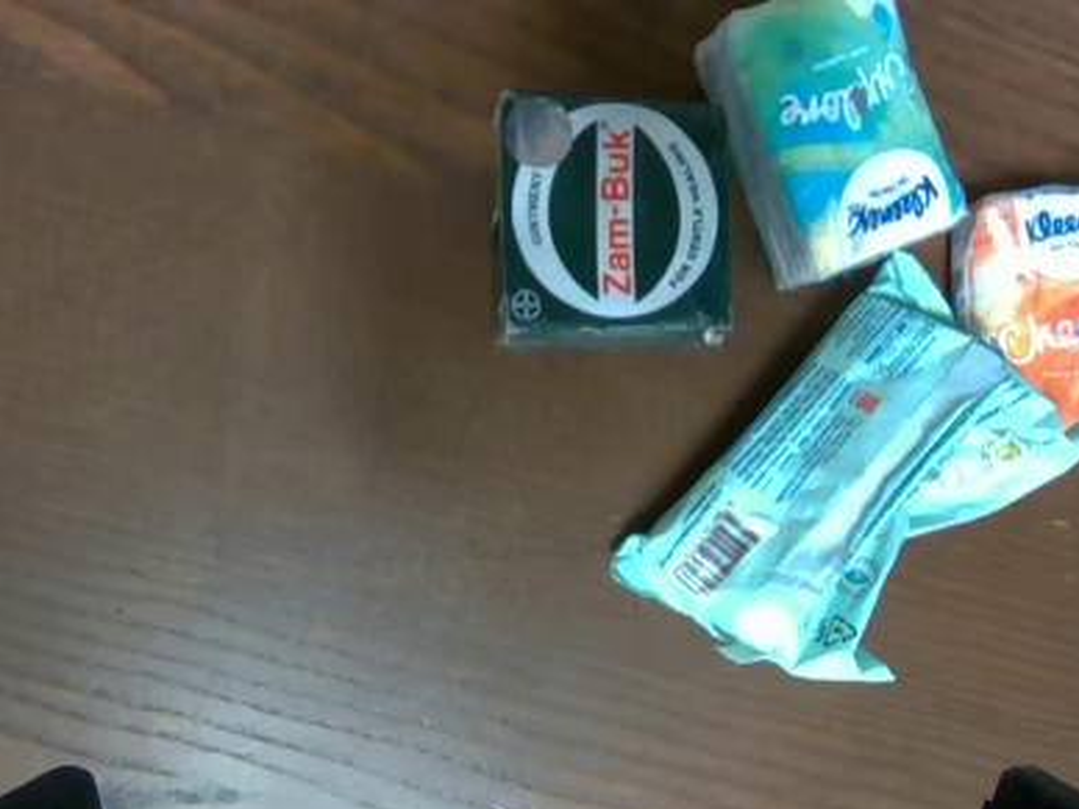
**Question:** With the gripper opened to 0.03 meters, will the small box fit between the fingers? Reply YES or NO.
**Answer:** NO

